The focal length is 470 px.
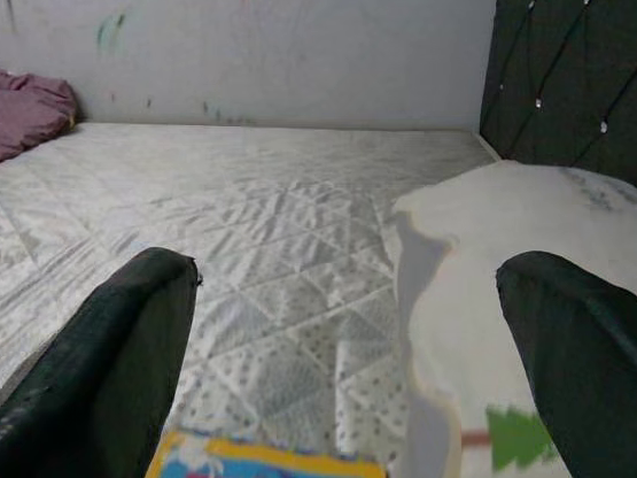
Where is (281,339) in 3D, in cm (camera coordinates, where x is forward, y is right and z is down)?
(53.6, -4.2, 11.5)

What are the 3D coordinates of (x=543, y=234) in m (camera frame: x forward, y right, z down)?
(0.400, 0.190, -0.003)

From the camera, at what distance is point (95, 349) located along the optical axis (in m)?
0.061

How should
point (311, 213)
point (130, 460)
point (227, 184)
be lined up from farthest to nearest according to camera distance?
point (227, 184) → point (311, 213) → point (130, 460)

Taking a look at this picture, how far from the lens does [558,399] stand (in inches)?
3.25

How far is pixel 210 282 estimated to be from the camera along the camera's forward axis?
25.23 inches

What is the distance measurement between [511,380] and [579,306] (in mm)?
243

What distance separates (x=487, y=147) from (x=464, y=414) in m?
1.052

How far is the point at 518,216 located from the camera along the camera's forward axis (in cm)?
44.1

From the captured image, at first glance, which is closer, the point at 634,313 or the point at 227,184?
the point at 634,313

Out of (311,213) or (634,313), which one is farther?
(311,213)

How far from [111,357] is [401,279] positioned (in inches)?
18.94

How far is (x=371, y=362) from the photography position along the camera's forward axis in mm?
512

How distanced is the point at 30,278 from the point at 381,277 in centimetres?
49.0

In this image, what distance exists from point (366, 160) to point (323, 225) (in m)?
0.390

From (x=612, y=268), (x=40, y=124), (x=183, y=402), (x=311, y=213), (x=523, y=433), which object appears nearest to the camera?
(x=523, y=433)

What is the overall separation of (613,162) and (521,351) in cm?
68.1

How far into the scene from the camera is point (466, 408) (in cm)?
29.3

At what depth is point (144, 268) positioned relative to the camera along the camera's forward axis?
0.270 ft

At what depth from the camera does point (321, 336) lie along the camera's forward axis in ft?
1.791

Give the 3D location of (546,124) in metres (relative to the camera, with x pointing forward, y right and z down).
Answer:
(0.886, 0.429, -0.215)

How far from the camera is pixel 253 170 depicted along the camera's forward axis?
107.4cm
